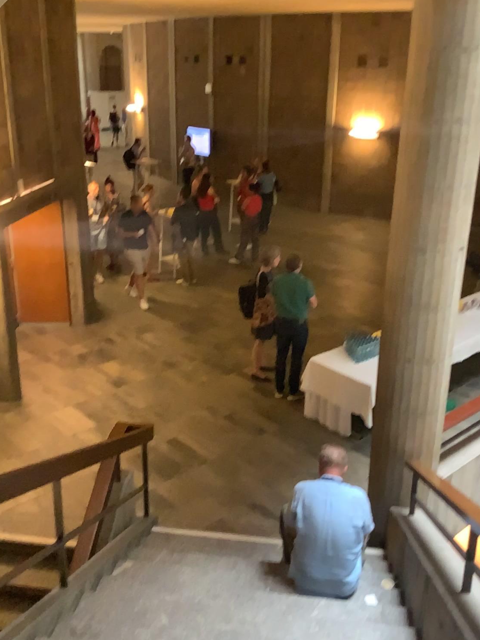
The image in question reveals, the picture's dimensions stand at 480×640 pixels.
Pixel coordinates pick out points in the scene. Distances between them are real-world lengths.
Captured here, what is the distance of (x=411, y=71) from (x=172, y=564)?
3.71 m

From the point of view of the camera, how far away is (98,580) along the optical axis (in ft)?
14.7

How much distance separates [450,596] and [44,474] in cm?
197

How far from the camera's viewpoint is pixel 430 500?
13.1 feet

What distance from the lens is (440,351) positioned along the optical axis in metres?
4.93

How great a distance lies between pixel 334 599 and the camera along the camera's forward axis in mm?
4466

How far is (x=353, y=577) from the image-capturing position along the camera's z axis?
4.51m

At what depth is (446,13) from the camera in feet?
13.9

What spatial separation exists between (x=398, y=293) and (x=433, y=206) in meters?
0.68

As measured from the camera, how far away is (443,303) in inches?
190

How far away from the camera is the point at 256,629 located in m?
3.92

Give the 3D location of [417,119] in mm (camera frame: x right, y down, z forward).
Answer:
(1159, -1305, 4434)

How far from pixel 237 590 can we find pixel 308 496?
2.58 ft

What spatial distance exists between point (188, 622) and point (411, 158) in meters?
3.20

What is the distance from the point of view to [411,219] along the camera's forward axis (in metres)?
4.69

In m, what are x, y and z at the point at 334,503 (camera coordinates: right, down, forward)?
(0.60, 1.17, 4.42)

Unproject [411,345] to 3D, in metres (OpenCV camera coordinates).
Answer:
(1.24, 0.18, 4.99)
